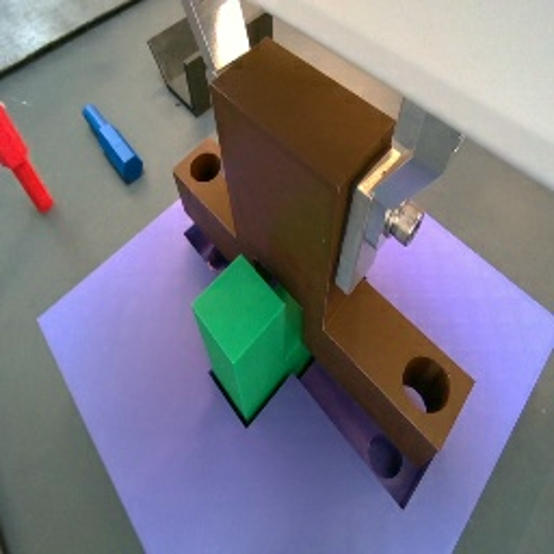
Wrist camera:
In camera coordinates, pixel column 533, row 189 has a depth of 31.4 centimetres.
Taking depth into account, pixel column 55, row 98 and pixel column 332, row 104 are 41.9 centimetres apart.
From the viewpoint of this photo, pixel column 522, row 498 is 20.8 centimetres away.
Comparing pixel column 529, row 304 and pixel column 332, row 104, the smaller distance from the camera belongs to pixel column 332, row 104.
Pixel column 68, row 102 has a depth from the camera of 40.4 centimetres.
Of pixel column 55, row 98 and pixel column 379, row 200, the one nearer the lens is pixel column 379, row 200.
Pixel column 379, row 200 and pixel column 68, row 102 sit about 43.0 centimetres from each other.
